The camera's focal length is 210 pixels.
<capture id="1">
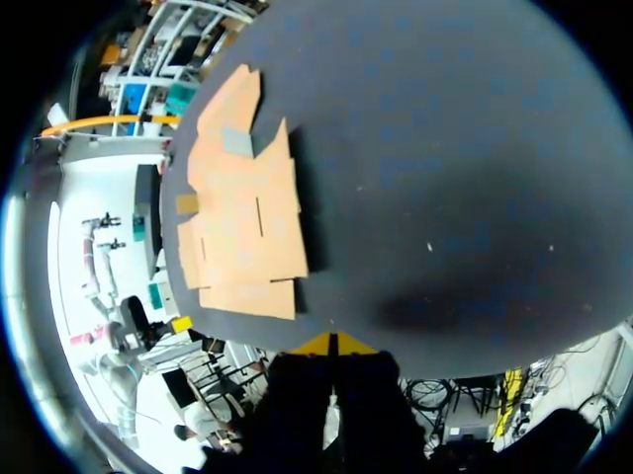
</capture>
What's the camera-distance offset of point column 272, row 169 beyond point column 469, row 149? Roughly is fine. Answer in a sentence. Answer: Relative to point column 469, row 149, point column 272, row 169 is further back by 4 inches.
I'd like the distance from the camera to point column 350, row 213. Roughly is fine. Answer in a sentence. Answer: The distance from the camera to point column 350, row 213 is 6 inches.
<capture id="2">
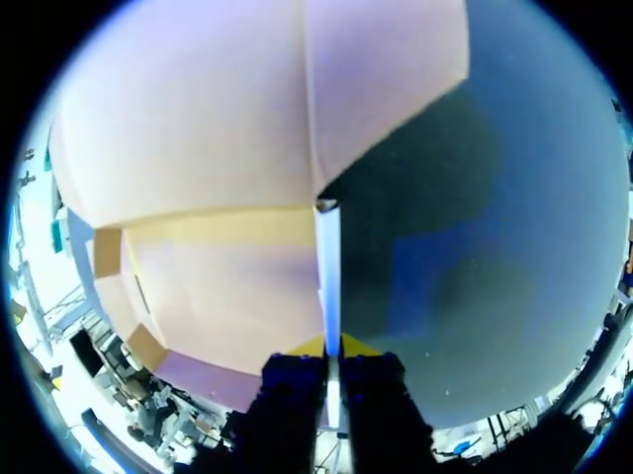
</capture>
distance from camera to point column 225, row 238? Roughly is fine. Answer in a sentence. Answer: The distance between the lens and point column 225, row 238 is 4 inches.
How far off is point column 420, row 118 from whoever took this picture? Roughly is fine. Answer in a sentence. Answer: The picture puts point column 420, row 118 at a depth of 3 inches.
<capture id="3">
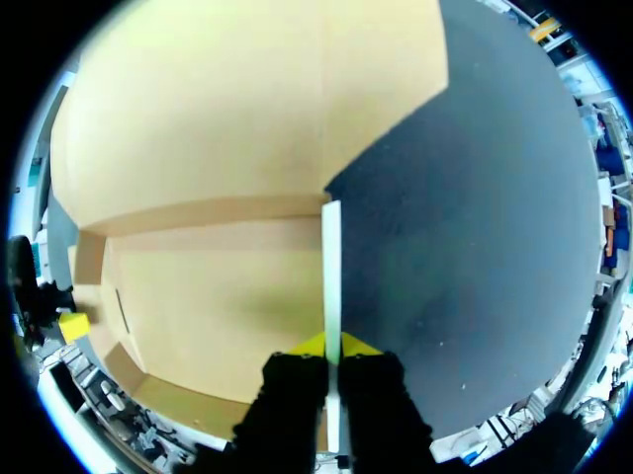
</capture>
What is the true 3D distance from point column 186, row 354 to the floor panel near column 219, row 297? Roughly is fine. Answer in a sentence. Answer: Point column 186, row 354 and the floor panel near column 219, row 297 are 3 inches apart.
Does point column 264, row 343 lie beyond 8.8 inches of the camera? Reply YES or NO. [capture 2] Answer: NO
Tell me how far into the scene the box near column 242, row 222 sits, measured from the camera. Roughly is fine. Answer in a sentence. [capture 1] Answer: Looking through the camera, the box near column 242, row 222 is about 9 inches away.
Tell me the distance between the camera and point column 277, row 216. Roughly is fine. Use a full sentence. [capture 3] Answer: The distance between the camera and point column 277, row 216 comes out to 4 inches.
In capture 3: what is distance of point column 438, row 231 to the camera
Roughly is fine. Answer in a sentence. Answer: The range from the camera to point column 438, row 231 is 4 inches.
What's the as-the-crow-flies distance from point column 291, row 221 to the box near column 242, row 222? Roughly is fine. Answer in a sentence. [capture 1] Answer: The 3D distance between point column 291, row 221 and the box near column 242, row 222 comes to 3 inches.
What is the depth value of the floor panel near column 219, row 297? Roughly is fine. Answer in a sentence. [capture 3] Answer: The floor panel near column 219, row 297 lies at roughly 4 inches from the camera.
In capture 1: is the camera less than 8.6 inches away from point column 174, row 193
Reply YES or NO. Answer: NO
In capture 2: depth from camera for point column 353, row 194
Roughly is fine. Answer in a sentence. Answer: Judging by eye, point column 353, row 194 is 4 inches from the camera.
